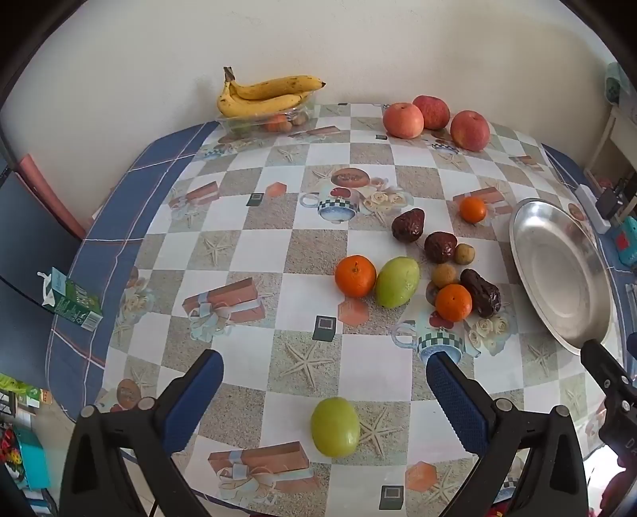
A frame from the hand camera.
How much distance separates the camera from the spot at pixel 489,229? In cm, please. Roughly 26.1 centimeters.
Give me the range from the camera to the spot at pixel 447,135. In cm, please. Roughly 36.6 centimeters.
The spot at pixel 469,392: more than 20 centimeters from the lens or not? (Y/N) N.
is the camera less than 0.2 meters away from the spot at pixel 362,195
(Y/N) N.
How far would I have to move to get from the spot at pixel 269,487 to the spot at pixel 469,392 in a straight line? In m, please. Roughly 0.192 meters.
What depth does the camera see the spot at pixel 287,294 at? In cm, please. Roughly 24.5 centimeters.
